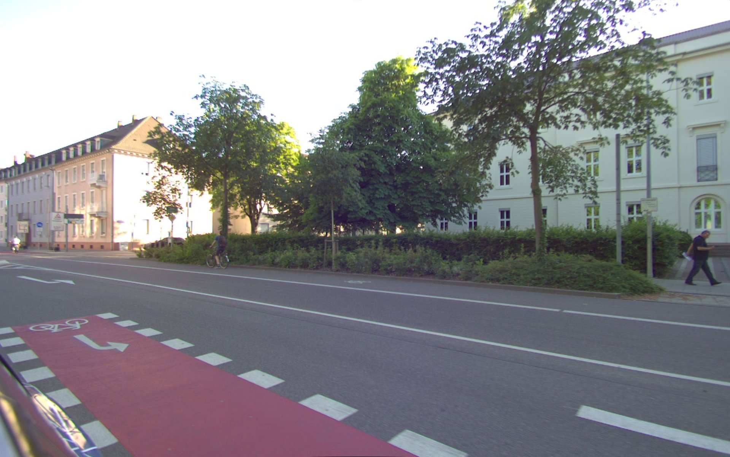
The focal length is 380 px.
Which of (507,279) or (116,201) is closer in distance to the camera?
(507,279)

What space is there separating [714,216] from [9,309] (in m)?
34.7

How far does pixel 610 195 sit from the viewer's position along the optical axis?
91.7 ft

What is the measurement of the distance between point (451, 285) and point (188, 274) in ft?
35.3

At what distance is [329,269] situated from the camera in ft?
56.4

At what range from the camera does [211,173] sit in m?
22.5

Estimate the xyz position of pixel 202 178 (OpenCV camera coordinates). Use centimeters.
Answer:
(-826, -252, 1999)

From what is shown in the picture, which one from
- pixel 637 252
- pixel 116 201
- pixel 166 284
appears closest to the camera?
pixel 166 284

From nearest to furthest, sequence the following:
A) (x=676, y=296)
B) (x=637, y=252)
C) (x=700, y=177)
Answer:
(x=676, y=296) < (x=637, y=252) < (x=700, y=177)

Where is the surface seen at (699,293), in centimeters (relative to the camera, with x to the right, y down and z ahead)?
(935, 177, 1044)

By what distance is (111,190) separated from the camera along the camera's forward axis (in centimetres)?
4313

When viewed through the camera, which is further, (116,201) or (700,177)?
(116,201)

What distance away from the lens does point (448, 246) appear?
19.1 meters

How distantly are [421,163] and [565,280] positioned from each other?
15.3m

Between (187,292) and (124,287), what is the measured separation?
275cm

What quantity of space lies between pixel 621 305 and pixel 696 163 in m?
23.9

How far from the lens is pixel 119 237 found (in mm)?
43210

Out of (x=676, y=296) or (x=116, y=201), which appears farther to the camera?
(x=116, y=201)

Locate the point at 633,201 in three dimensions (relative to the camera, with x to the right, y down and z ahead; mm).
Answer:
(19573, -1796, 27019)

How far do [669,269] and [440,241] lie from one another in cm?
907

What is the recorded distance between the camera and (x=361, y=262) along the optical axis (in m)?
15.8

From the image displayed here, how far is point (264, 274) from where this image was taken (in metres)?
16.5

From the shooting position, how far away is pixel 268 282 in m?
13.0
